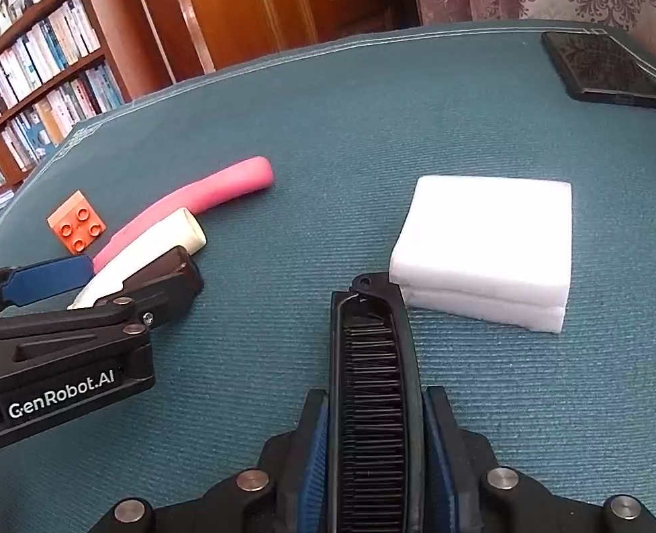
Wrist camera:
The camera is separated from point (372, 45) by 38.7 centimetres.
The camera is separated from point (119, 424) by 14.8 centimetres.
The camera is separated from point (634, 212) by 14.7 centimetres.
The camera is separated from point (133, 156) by 35.1 centimetres.
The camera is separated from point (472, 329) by 13.4 centimetres.
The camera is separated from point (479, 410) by 11.4 centimetres.
